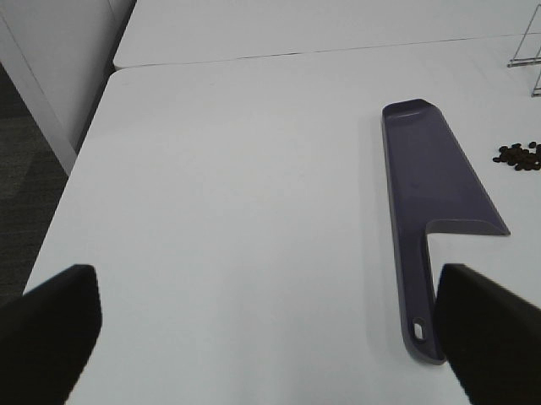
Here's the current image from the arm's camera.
Seen from the camera, the point at [331, 95] lies further off than the dustpan seen at [431, 177] by about 11.4 cm.
The depth of the point at [118, 283] is 41.9 cm.
Measured point to point, the dustpan seen at [431, 177] and the point at [495, 85] are 20.8 cm apart.
The point at [325, 218] is at a depth of 45.4 cm.
The point at [450, 20] sits deeper in the scene than the point at [495, 85], by 11.4 cm.
The nearer to the camera, of the point at [190, 183] and the point at [265, 385], is the point at [265, 385].
The straight-line distance between the point at [190, 183] and the point at [331, 95] is 23.9 cm.
